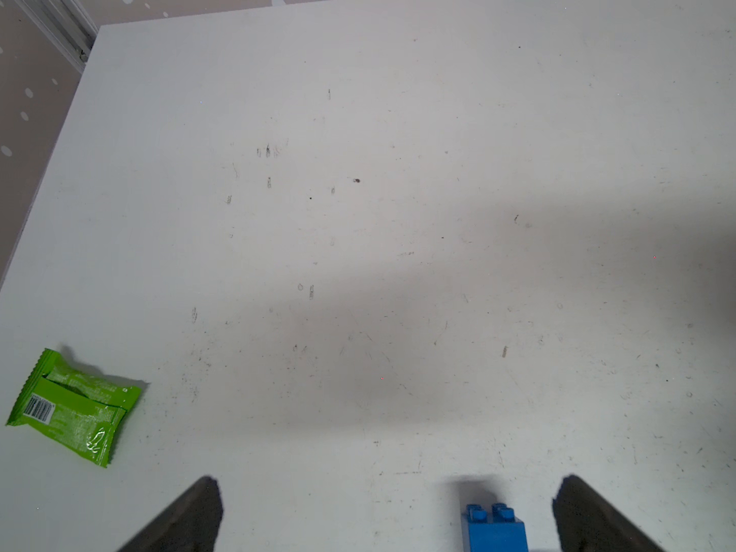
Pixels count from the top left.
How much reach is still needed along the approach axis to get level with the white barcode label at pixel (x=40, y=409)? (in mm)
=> 125
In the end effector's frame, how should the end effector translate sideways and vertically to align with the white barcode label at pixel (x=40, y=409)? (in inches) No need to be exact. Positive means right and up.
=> -10, -4
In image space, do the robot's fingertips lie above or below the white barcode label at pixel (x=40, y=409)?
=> below
